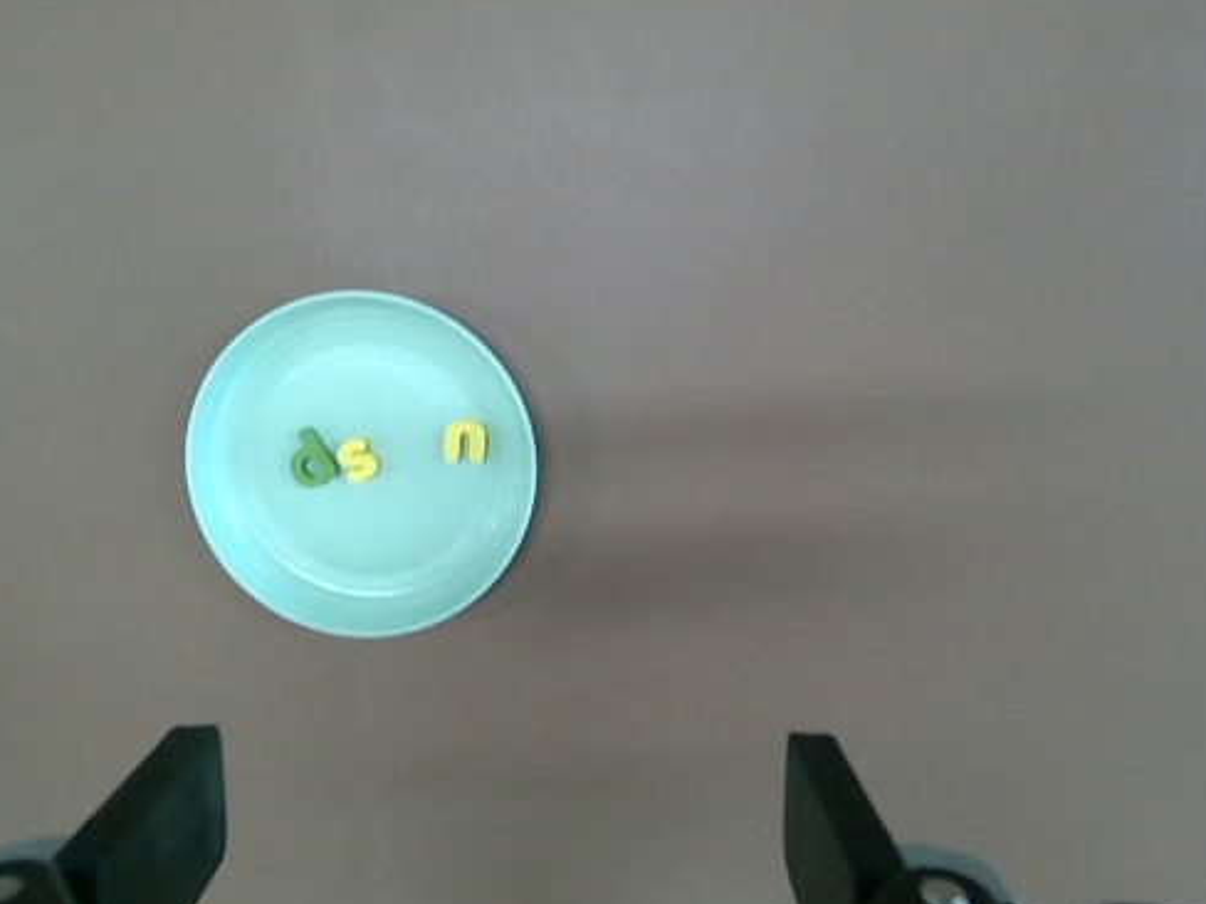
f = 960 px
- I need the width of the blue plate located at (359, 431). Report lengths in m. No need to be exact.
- 0.20 m
